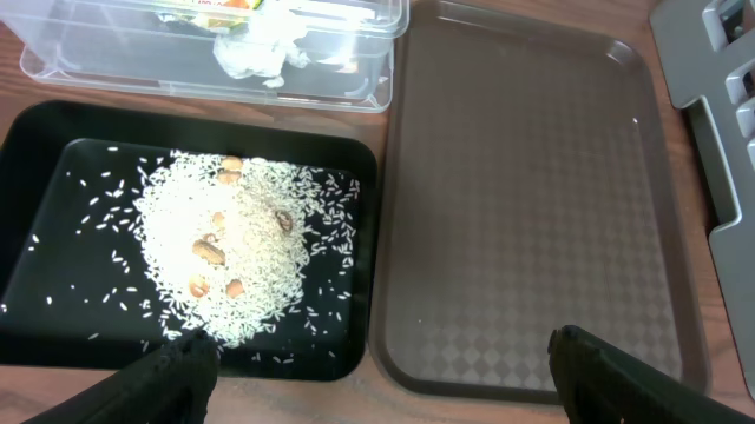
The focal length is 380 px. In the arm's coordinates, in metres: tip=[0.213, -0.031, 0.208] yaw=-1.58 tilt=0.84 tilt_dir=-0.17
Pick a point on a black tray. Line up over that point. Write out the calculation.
Black tray: pixel (45, 330)
Spot straight below the gripper: (327, 357)
Offset right in the image ≈ -0.201 m
Offset up in the image ≈ 0.016 m
Image right, in the arm's axes = (cos(yaw), sin(yaw)) = (cos(-1.58), sin(-1.58)) = (-0.009, -1.000)
Image up, in the arm's axes = (-sin(yaw), cos(yaw)) = (1.000, -0.009)
Move = offset right · image right + offset up · image up = -0.201 · (-0.009, -1.000) + 0.016 · (1.000, -0.009) = (0.018, 0.201) m
New position = tip + move = (0.213, -0.031) + (0.018, 0.201) = (0.231, 0.170) m
Length of the move = √(0.018² + 0.201²) = 0.202 m
Lined up to begin with (within 0.02 m)? 0.202 ≥ 0.02, so no
